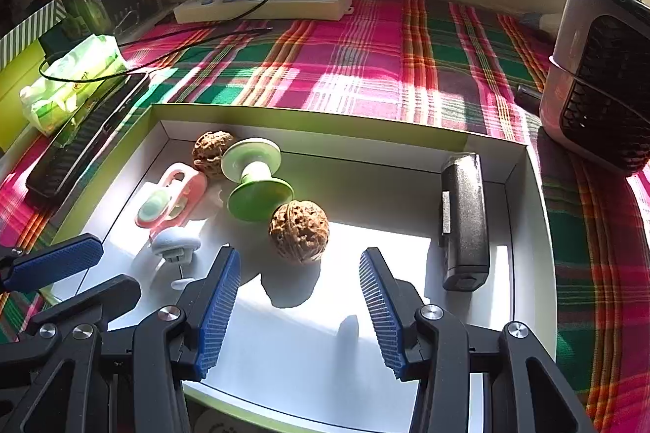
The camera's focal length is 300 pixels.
To sit in the horizontal centre of the image, should the pink clip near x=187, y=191 move right or left?
Answer: right
The walnut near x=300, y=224: which way does the pink clip have to move to get there, right or left?
Answer: right
Assess: is the walnut narrow enough for a finger spread of 5 cm? Answer yes or no.
Answer: yes
